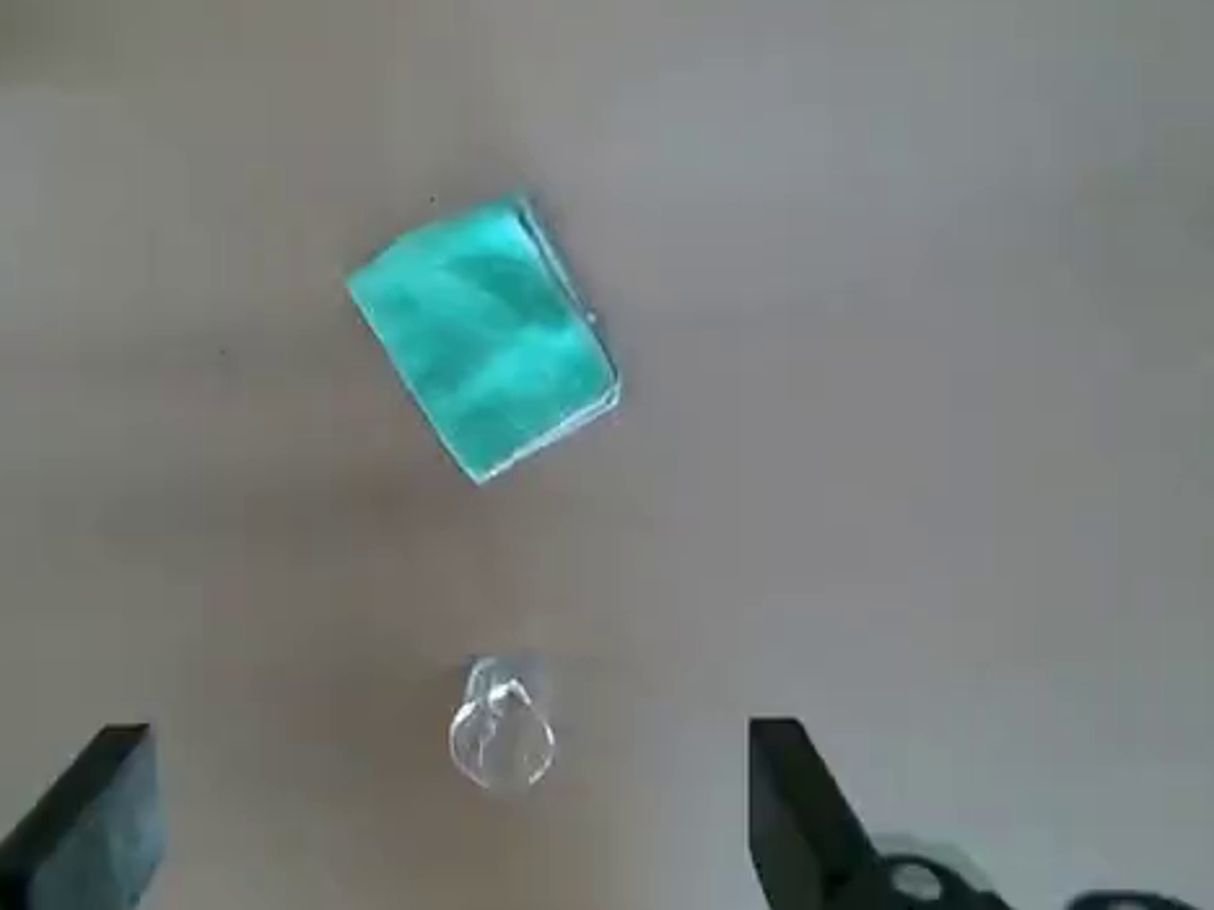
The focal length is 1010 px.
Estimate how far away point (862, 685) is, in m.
0.628
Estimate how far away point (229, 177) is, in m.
0.600
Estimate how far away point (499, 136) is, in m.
0.586
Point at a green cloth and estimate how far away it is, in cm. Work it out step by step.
Pixel: (476, 312)
Opposite edges: (428, 227), (549, 441)
Span in pixels = √((549 - 428)² + (441 - 227)²) = 246 px
True span ≈ 14.6 cm
Depth = focal length × true span / span in pixels = 1010 × 14.6 / 246 = 59.9 cm
